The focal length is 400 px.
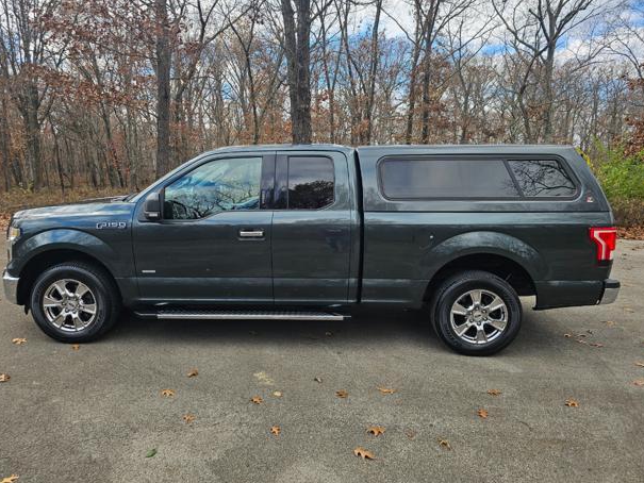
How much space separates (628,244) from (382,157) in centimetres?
900

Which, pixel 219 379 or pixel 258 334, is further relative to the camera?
pixel 258 334

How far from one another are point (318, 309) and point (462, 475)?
2.02 metres

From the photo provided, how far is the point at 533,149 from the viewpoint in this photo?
3.86m

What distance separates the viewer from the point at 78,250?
13.0 feet

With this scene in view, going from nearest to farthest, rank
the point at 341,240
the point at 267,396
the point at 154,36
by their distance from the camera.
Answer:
the point at 267,396, the point at 341,240, the point at 154,36

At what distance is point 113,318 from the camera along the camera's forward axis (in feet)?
13.4

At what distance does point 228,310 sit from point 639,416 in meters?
3.50

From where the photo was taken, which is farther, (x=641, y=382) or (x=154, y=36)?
(x=154, y=36)

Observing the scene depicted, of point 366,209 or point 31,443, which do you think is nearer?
point 31,443

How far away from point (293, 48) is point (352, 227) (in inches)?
286

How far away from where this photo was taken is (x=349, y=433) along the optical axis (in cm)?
273

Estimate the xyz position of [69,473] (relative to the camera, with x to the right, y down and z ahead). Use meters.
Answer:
(-1.46, 1.35, 2.32)

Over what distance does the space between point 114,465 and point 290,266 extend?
2077 millimetres

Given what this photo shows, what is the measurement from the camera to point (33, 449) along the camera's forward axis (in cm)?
252

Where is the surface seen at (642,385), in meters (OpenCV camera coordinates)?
(2.69, 1.21, 3.41)

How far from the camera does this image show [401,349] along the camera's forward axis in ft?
13.1

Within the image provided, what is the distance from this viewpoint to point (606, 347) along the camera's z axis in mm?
4172

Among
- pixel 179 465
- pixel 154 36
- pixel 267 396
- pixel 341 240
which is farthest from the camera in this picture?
pixel 154 36

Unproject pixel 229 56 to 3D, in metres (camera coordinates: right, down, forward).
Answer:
(-6.66, -13.26, 28.51)

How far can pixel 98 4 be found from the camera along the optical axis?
11.5 meters

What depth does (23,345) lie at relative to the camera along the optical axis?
4005 mm

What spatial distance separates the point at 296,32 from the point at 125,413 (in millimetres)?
9255
